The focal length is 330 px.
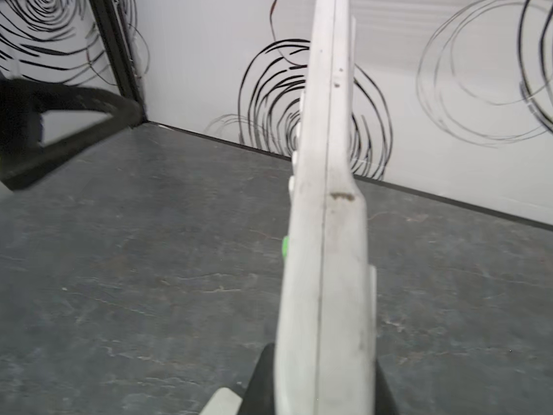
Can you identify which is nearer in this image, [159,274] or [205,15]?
[159,274]

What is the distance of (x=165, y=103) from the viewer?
2.513 ft

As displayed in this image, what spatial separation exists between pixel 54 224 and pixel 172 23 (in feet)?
1.293

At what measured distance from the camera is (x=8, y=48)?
578 millimetres

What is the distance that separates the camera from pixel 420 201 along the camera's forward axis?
1.600ft

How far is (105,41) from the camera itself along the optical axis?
27.26 inches

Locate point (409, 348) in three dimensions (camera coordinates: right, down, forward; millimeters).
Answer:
(135, 132, 330)

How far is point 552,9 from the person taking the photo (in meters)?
0.330

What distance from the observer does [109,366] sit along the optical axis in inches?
13.86

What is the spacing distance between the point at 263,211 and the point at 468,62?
0.354 metres

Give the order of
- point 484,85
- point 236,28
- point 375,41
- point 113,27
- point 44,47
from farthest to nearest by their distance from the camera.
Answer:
point 113,27 > point 44,47 > point 236,28 > point 375,41 > point 484,85

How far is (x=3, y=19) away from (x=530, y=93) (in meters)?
0.808

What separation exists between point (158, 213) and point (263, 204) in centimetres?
15.5

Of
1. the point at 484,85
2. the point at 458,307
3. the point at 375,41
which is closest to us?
the point at 458,307

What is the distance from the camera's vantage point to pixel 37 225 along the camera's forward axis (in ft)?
1.708

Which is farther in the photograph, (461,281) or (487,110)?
(487,110)

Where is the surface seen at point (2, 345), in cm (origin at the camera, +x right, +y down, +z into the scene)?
(-27.3, 12.7, 38.3)

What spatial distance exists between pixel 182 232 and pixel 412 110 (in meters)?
0.384

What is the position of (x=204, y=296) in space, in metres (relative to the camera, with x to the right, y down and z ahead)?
(-0.079, 0.093, 0.401)

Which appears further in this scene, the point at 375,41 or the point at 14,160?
the point at 375,41

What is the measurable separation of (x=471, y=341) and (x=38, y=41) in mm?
789

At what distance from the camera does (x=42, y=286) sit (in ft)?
1.429

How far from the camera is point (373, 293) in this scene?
6.6 cm
